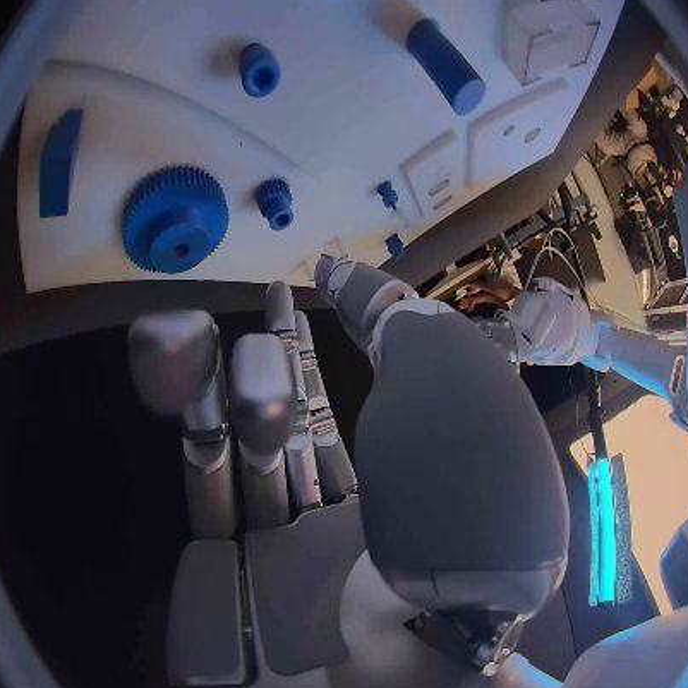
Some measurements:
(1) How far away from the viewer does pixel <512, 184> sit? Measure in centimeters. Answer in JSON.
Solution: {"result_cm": 28.6}
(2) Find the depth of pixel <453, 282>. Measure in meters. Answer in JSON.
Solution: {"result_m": 1.547}
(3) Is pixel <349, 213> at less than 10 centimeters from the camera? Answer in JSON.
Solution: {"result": false}
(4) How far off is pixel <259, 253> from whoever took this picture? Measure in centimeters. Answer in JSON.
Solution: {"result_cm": 19.1}
